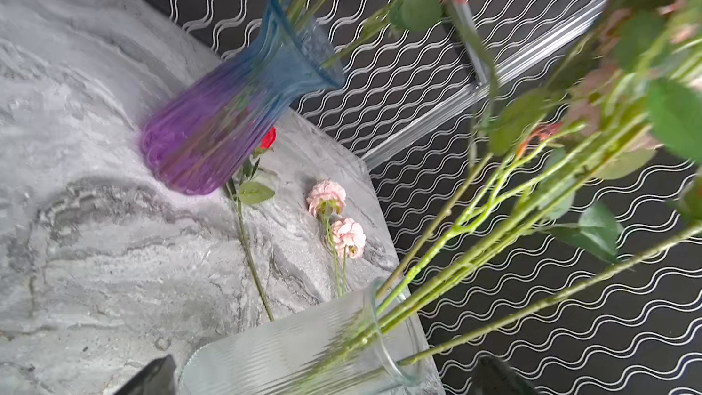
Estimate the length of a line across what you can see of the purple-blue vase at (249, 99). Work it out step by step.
Physical size ~ 22.5 cm
Edges: (168, 185), (318, 27)
Apparent size = sqrt((318 - 168)**2 + (185 - 27)**2) = 218 px
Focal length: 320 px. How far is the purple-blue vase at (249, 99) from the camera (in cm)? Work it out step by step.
Distance = focal length * physical size / apparent size = 320 * 22.5 / 218 = 33.0 cm
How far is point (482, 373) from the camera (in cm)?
9.2
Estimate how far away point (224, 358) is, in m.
0.268
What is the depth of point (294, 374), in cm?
23.5
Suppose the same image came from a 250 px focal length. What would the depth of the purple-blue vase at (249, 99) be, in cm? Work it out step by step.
Distance = focal length * physical size / apparent size = 250 * 22.5 / 218 = 25.8 cm
